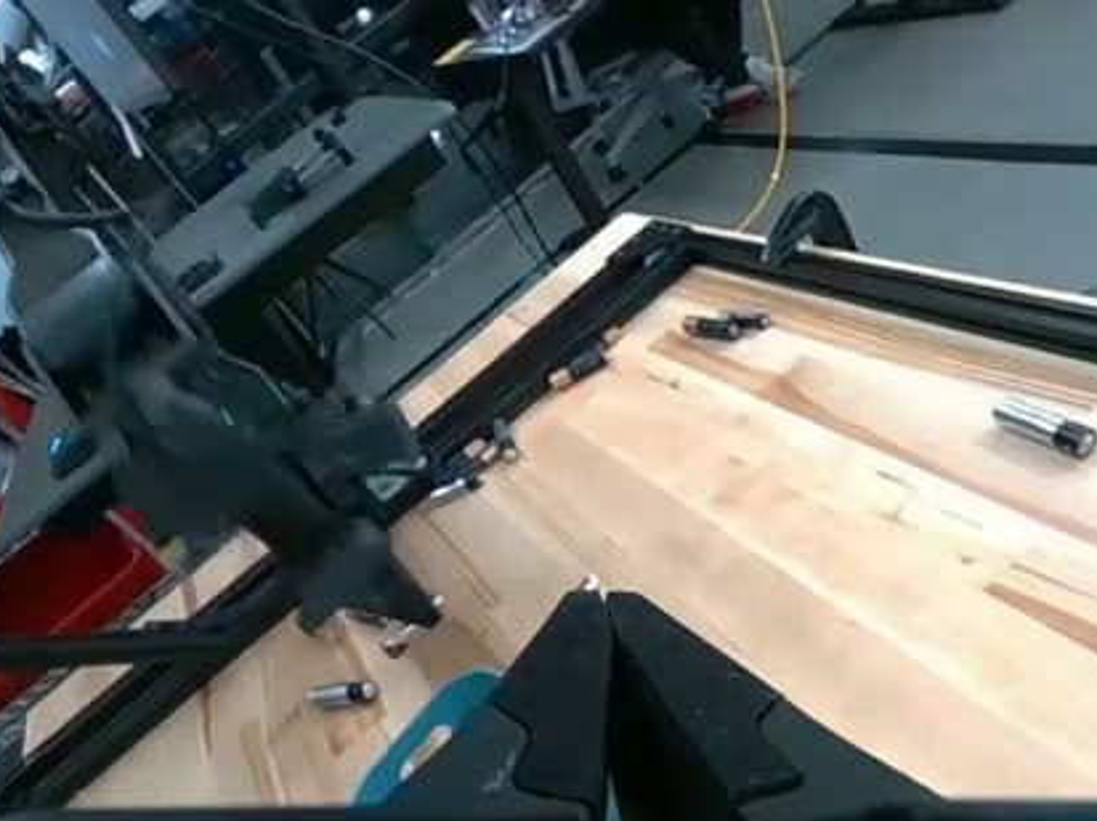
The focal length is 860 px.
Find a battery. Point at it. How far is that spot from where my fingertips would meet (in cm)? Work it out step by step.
Where the fingertips would meet: pixel (618, 626), depth: about 10.9 cm
Battery: pixel (1026, 421), depth: about 42.2 cm
Forward = object depth - fingertip depth = 42.2 - 10.9 = 31.3 cm
Right of the fingertips: about 23.2 cm
Down from the fingertips: about -4.7 cm
Total distance = sqrt(forward^2 + right^2 + down^2) = sqrt(31.3^2 + 23.2^2 + (-4.7)^2) = 39.2 cm
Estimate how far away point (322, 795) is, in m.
0.519
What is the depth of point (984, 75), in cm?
251.0
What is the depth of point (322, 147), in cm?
116.5
